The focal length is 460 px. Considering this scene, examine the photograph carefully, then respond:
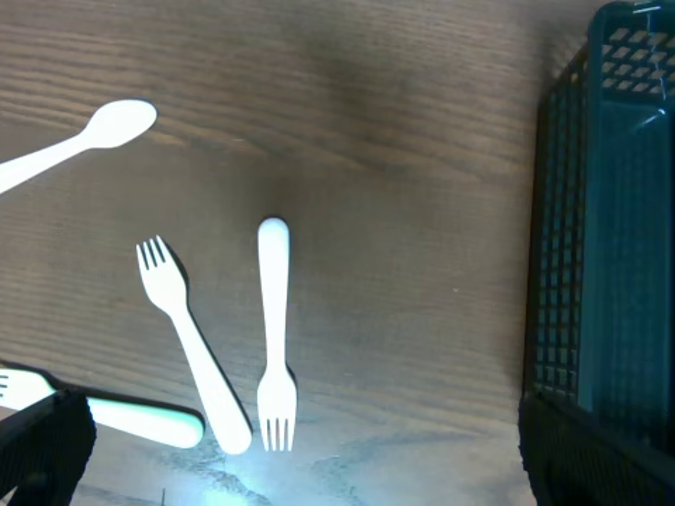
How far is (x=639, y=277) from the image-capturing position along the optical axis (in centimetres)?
34.8

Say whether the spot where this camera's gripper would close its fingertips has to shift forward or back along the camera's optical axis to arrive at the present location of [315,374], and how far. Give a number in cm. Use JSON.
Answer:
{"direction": "forward", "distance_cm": 22.2}

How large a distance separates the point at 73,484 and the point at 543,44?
41.9 cm

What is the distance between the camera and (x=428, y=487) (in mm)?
314

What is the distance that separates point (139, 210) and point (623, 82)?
363 mm

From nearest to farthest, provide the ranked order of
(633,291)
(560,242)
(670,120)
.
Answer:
(560,242) < (633,291) < (670,120)

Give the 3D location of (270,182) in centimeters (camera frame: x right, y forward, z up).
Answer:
(-5.0, 33.5, 5.2)

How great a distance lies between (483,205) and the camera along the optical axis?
1.148ft

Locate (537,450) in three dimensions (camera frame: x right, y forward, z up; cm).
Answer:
(3.8, 9.1, -3.8)

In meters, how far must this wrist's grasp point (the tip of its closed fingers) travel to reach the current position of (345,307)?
0.232

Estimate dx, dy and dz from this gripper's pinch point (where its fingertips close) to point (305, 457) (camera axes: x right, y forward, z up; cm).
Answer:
(-1.3, 21.3, -10.5)

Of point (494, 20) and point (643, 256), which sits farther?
point (494, 20)

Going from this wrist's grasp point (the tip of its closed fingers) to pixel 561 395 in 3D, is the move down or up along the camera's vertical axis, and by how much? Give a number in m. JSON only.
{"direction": "down", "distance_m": 0.050}

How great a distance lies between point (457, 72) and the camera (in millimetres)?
364

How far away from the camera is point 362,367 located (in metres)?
0.321

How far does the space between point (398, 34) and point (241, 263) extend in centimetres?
21.9

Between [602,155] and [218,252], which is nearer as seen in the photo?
[218,252]

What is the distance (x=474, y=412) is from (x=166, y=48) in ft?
1.158

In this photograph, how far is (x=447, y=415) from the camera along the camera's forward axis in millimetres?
323

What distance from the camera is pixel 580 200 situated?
283 mm

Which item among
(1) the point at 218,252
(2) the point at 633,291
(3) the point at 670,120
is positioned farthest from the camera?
(3) the point at 670,120

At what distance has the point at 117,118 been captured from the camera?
1.074 ft

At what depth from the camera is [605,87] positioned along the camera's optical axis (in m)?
0.354

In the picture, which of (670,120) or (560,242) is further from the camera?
(670,120)

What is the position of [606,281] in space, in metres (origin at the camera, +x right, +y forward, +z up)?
(0.194, 0.345, -0.021)

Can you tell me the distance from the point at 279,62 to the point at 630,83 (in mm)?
258

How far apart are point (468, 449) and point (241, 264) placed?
0.203 metres
